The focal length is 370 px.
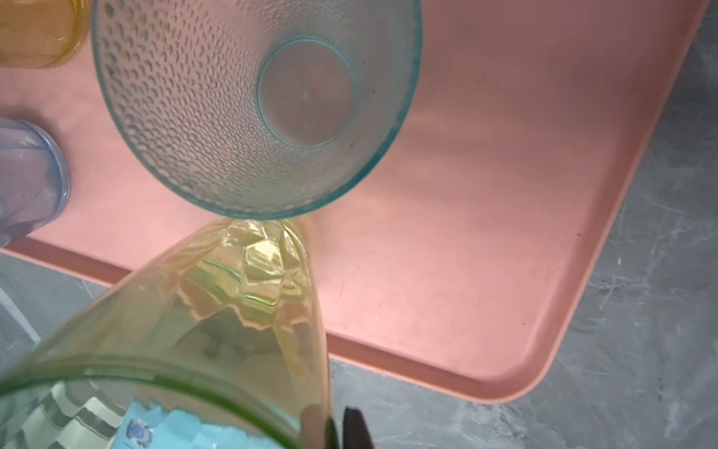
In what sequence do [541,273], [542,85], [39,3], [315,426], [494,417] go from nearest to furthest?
1. [315,426]
2. [39,3]
3. [542,85]
4. [541,273]
5. [494,417]

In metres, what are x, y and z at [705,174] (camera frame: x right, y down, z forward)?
(0.187, -0.026, 0.217)

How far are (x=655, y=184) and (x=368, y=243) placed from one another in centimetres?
15.9

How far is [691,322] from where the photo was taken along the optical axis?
23.5 cm

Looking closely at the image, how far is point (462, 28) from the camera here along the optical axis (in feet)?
0.64

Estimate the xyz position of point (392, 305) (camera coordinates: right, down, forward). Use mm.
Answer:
(20, 44, 223)

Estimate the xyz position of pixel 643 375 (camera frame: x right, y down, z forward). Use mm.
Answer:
(170, 86, 241)

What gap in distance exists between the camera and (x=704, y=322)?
9.25 inches

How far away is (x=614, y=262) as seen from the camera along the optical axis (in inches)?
8.88

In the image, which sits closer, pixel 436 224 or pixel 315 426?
pixel 315 426

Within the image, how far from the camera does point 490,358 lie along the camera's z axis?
0.759 feet

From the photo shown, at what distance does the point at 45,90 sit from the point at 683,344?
39.2 centimetres

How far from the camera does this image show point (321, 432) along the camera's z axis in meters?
0.08

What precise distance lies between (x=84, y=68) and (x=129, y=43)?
0.13 m

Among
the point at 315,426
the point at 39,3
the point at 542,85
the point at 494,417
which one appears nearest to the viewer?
the point at 315,426

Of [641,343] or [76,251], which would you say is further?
[641,343]

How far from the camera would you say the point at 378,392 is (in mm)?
238

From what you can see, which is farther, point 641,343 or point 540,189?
point 641,343

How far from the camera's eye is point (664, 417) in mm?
247

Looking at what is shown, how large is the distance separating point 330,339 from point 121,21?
0.18 meters

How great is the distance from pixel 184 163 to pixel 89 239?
0.511 ft

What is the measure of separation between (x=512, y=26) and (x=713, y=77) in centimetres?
10.9

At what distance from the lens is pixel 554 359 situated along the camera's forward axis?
22.0cm
